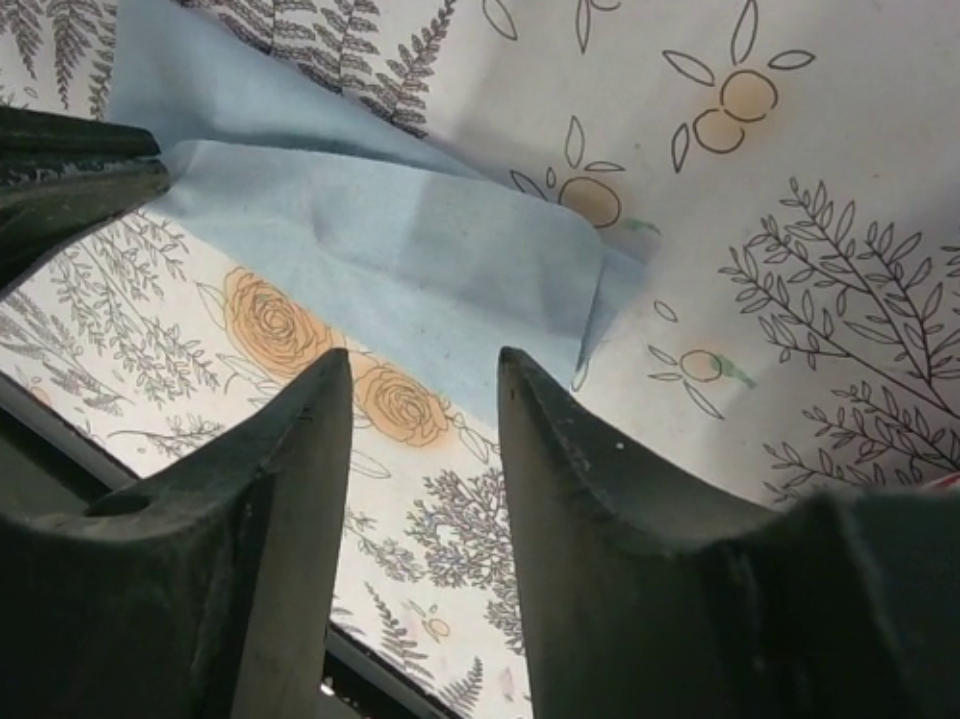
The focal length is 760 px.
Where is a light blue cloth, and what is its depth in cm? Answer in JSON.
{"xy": [435, 264], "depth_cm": 17.9}
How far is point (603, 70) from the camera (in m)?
0.14
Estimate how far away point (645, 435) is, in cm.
17.6
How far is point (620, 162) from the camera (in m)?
0.15
